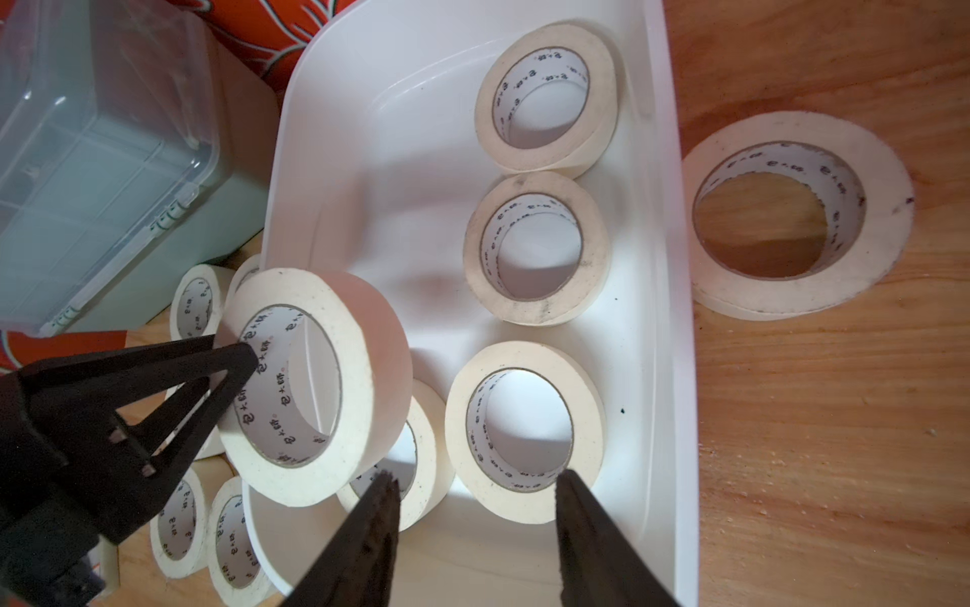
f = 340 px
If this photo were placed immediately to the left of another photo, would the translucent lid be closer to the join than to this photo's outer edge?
No

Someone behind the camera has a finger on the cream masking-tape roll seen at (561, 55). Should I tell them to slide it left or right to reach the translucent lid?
Left

